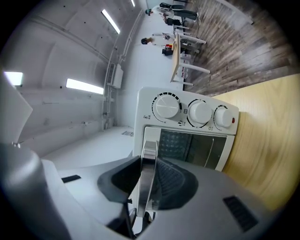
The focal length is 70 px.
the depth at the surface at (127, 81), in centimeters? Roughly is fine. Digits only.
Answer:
288
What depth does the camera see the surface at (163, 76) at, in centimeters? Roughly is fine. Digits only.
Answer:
267
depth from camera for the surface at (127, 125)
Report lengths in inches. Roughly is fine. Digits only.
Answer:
129
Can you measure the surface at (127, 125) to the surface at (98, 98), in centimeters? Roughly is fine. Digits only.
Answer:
169
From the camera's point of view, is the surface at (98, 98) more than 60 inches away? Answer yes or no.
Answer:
yes
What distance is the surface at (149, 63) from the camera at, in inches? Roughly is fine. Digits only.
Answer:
103
